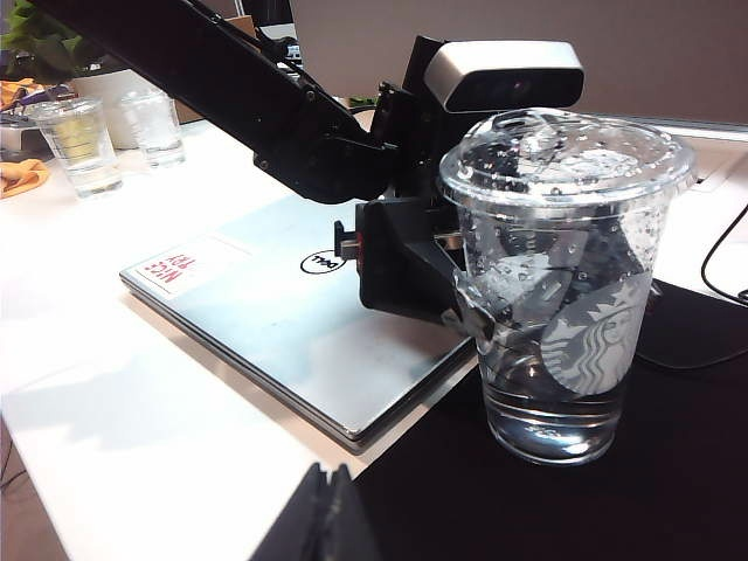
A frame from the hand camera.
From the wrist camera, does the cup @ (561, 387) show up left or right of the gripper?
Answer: right
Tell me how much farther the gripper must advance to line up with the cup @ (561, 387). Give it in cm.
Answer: 10.8 centimeters
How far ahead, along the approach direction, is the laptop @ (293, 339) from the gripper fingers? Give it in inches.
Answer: 8.7 inches
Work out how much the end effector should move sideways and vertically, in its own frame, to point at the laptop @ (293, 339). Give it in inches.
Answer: left 2.1 inches / down 5.6 inches
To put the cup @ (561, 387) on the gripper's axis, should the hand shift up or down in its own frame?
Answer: down
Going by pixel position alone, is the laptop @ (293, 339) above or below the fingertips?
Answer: above
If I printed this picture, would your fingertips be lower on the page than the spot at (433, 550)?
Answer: no
